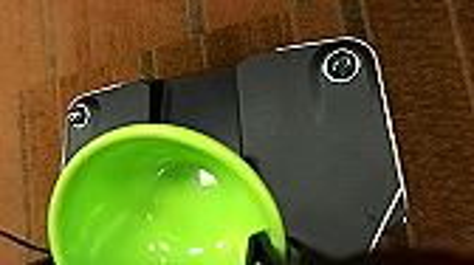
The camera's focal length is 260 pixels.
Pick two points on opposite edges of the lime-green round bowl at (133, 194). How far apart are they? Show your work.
Real size ≈ 10.9 cm
Edge pixels: (55, 194), (269, 194)
Size in pixels = 269 - 55 = 214 px
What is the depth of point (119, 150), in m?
0.136
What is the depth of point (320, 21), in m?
0.682
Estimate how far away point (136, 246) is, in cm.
14.9
